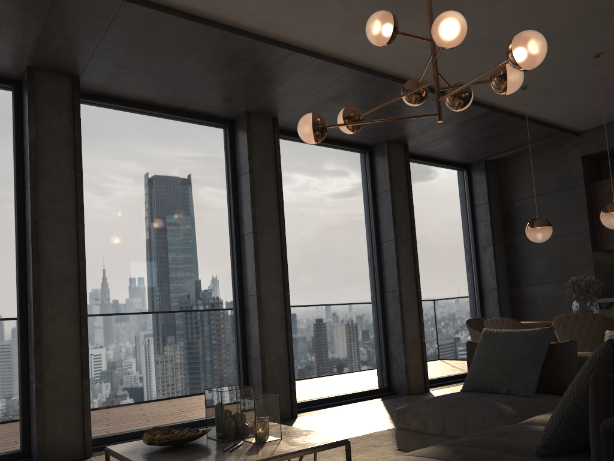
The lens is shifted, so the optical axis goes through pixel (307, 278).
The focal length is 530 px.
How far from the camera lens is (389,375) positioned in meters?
6.28

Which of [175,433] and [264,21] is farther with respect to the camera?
[264,21]

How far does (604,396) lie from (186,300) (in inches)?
154

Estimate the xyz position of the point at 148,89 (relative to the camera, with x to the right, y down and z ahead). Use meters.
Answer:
(-1.37, -1.64, 4.58)

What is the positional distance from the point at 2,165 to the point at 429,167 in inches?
201

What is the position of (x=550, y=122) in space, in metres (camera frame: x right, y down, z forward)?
(2.87, -1.85, 6.23)

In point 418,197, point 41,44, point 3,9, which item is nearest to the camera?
point 3,9

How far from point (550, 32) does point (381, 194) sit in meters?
2.60

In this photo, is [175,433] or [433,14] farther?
[433,14]

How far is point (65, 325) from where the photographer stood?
405cm

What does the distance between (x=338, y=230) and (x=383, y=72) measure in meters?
1.94

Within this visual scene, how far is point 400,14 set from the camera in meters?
3.80

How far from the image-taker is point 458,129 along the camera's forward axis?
6118 mm

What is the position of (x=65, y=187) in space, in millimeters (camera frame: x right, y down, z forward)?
(-1897, -718, 4161)

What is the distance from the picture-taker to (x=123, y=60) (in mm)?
4074

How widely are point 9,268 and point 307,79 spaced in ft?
9.46

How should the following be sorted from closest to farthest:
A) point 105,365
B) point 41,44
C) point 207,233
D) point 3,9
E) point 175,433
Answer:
point 175,433
point 3,9
point 41,44
point 105,365
point 207,233

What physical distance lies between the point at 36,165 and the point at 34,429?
1967mm

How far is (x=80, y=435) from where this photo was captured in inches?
159

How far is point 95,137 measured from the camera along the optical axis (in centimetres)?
460

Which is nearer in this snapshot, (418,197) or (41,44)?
(41,44)

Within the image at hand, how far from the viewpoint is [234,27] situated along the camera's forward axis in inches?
150

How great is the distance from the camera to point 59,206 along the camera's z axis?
412cm
